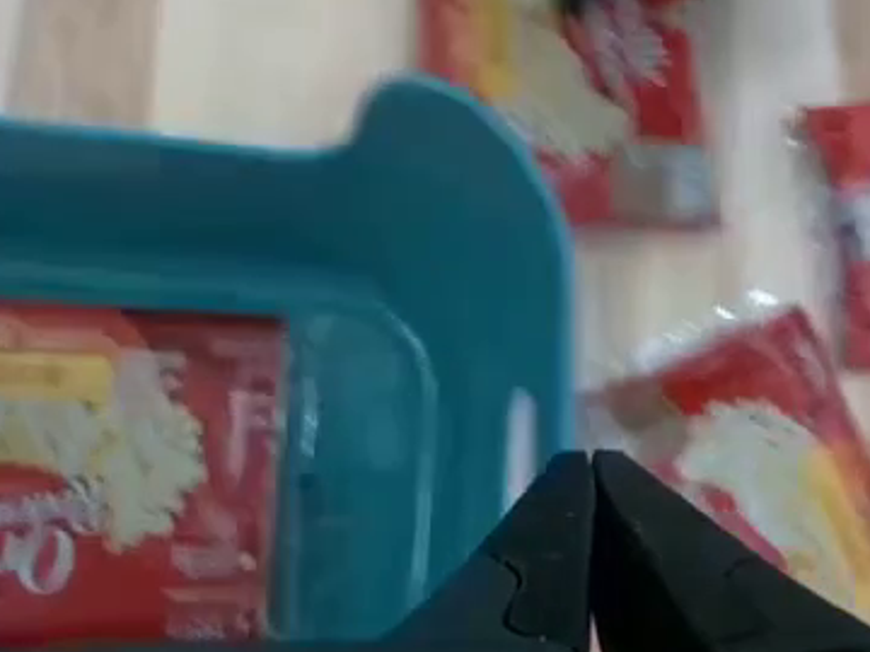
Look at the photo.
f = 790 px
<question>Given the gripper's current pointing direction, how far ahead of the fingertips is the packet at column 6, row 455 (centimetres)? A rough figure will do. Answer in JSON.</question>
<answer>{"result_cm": 11}</answer>
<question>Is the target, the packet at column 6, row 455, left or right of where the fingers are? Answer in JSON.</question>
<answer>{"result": "left"}</answer>
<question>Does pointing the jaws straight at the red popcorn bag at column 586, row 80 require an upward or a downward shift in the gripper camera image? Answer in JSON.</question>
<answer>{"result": "up"}</answer>
